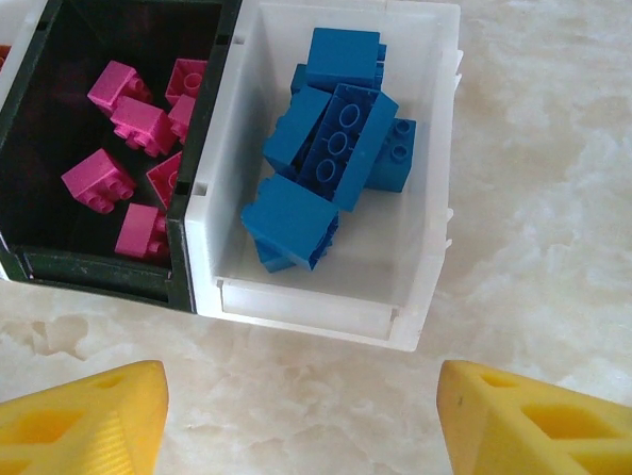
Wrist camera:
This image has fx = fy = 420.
<question>To find the magenta studded plastic brick at (98, 181) in a copy of this photo rotated 180 degrees, should you look on the right or left?</question>
<answer>Right.</answer>
<question>If the blue lego at (348, 56) were pushed straight toward the magenta studded plastic brick at (98, 181), which way would it move from the camera's view, right or left?</question>
<answer>Left.</answer>
<question>Cutting away the image from the bottom up, is the magenta studded plastic brick at (98, 181) gone before the blue lego at (348, 56)?</question>
<answer>Yes.</answer>
